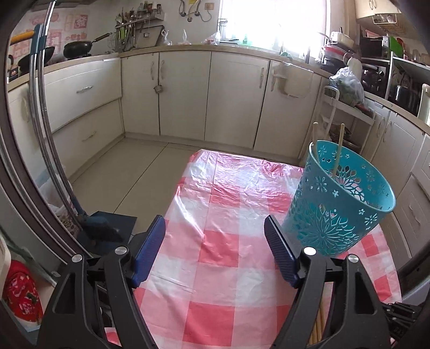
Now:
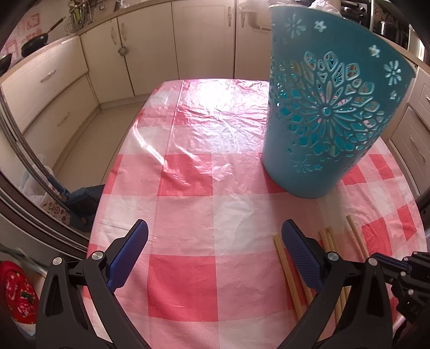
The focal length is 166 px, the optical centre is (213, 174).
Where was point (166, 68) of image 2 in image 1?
[195, 117]
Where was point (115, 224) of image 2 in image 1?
[162, 276]
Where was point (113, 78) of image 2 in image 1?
[143, 112]
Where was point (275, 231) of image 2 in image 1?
[275, 294]
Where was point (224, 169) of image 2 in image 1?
[247, 248]
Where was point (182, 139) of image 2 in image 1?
[217, 218]
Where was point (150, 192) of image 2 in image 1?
[192, 258]
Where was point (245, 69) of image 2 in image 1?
[267, 132]
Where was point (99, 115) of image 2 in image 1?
[122, 143]
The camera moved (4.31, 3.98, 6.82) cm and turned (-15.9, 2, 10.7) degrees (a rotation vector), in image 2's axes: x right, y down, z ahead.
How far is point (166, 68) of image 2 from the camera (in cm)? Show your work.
Same point in image 1: (195, 117)
Lens distortion: too large to triangulate
Estimated depth ≈ 90.4 cm
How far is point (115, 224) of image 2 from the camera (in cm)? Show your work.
Same point in image 1: (162, 276)
Lens distortion: too large to triangulate
Estimated depth ≈ 13.4 cm
